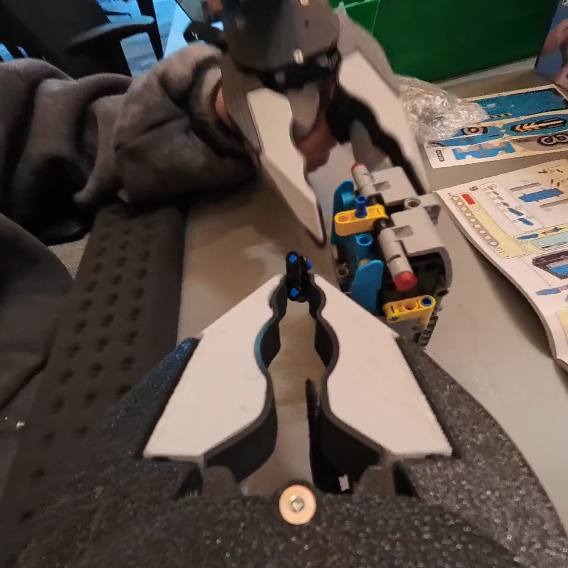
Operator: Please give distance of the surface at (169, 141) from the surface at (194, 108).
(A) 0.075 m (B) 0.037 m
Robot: B
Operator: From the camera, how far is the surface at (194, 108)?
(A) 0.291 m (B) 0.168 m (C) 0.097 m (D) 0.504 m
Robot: A
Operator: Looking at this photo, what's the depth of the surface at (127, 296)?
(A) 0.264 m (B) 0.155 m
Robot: A
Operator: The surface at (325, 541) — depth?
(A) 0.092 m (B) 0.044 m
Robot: B
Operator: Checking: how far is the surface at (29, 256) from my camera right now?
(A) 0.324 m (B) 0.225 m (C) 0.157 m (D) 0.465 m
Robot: A
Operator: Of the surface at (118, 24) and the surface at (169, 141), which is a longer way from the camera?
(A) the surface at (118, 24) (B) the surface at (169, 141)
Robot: A
